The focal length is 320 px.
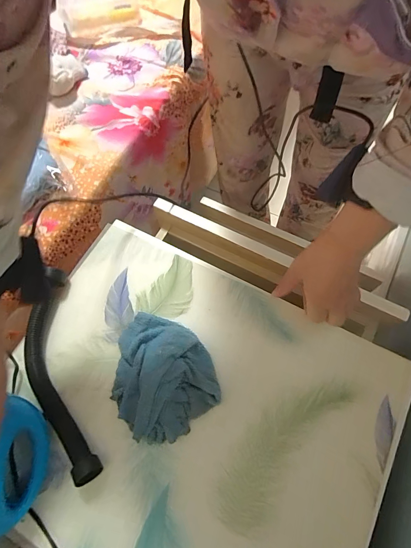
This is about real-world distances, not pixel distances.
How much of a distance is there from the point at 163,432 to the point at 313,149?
0.557 m

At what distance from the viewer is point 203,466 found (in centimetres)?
38.8

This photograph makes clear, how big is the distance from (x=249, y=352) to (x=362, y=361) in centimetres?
14.9

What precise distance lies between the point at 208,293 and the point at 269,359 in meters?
0.127

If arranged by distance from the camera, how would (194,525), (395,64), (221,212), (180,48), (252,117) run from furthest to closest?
1. (221,212)
2. (180,48)
3. (252,117)
4. (194,525)
5. (395,64)

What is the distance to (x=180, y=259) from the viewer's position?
19.63 inches

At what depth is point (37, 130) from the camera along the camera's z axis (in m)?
0.262

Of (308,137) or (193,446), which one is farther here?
(308,137)

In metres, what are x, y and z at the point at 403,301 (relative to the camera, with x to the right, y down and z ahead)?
(0.492, 0.068, 0.783)

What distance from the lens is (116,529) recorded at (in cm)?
36.6

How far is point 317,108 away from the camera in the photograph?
47.9 cm

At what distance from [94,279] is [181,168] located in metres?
0.370

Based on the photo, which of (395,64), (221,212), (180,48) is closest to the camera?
(395,64)

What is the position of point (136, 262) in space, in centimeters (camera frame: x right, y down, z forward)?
(-10.9, -1.9, 50.1)

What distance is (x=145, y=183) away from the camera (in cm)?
63.9

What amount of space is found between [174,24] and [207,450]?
816 millimetres

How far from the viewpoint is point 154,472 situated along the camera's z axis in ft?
1.263

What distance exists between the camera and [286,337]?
1.454 ft

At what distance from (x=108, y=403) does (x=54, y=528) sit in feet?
0.467

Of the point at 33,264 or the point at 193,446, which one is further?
the point at 193,446

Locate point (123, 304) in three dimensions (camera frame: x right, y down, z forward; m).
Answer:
(-0.122, 0.046, 0.472)

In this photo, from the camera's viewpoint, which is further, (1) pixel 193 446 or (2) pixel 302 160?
(2) pixel 302 160

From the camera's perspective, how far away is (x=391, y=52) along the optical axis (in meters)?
0.222
